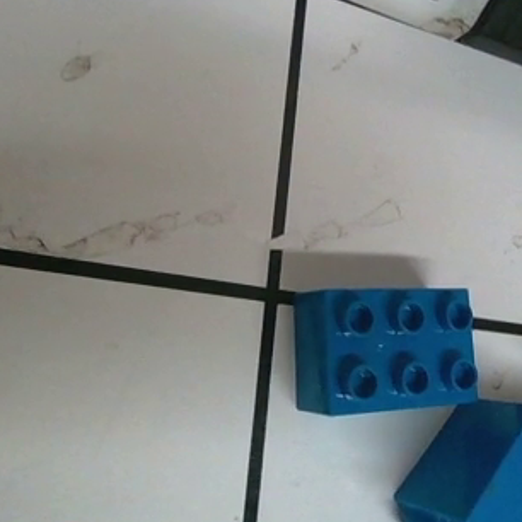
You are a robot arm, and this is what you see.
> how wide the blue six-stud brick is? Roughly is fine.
3 cm
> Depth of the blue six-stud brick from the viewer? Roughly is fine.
18 cm
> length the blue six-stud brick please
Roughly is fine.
5 cm
